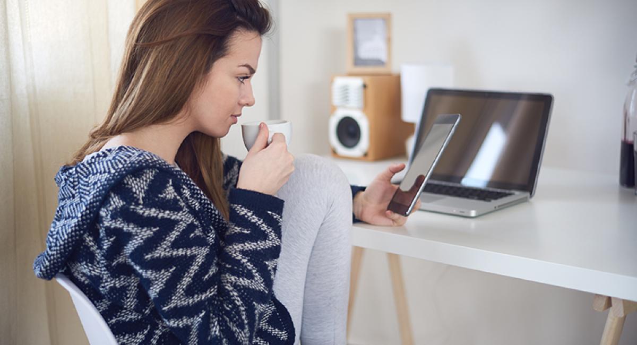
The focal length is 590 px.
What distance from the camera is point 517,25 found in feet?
5.65

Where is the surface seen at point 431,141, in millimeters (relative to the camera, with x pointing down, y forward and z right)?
(-55, 1069, 203)

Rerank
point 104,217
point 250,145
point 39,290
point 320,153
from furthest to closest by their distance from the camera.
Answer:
1. point 320,153
2. point 39,290
3. point 250,145
4. point 104,217

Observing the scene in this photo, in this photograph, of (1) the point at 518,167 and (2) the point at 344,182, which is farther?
(1) the point at 518,167

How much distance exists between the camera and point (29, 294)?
110 cm

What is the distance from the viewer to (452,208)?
1136 millimetres

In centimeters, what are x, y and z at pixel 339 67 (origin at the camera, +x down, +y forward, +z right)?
(-37, 208, 8)

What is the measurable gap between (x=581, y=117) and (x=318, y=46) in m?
0.88

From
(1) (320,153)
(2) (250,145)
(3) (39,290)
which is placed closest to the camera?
(2) (250,145)

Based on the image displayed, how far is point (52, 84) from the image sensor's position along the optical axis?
43.4 inches

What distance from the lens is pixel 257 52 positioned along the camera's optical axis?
951mm

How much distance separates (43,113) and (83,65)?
0.13m

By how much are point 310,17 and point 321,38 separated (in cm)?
8

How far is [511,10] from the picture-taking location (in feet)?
5.65

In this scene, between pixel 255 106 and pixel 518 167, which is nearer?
pixel 518 167

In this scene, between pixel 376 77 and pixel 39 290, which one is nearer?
pixel 39 290

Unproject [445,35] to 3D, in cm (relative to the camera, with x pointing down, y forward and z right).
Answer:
(-42, 184, 39)

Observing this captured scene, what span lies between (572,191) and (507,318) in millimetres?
628

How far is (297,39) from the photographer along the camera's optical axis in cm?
206

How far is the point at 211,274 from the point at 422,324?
135 cm

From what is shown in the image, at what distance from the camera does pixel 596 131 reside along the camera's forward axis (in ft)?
5.42

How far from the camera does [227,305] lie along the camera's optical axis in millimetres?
772

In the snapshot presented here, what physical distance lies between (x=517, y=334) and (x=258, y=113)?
1074 mm
